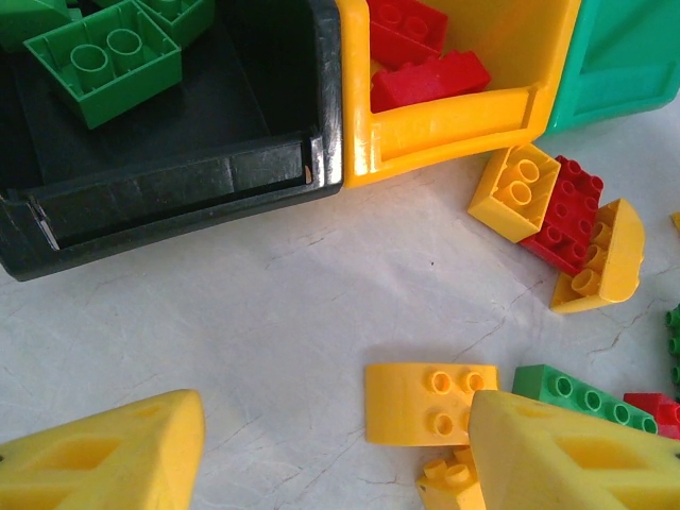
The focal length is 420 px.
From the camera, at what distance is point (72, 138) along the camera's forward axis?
0.175 m

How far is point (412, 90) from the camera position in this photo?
194mm

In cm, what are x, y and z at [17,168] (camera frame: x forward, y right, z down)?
(14.0, -10.7, -3.0)

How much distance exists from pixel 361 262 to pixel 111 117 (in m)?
0.127

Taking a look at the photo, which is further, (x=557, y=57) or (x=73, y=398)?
(x=557, y=57)

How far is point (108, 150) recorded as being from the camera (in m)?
0.178

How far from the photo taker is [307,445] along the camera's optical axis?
0.545 feet

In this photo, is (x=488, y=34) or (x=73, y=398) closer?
(x=73, y=398)

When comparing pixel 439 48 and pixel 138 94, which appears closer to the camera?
pixel 138 94

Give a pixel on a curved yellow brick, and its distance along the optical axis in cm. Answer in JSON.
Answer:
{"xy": [424, 401], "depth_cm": 16.5}

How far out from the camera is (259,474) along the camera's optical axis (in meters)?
0.158

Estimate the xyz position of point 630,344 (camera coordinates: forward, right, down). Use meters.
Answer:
(0.230, 0.166, 0.049)

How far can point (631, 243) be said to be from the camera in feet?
0.690

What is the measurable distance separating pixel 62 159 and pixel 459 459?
8.04 inches

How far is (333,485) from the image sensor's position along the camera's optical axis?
164mm

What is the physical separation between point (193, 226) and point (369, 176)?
2.90 inches

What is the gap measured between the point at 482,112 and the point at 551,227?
0.230 ft

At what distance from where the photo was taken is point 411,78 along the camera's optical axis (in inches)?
7.74
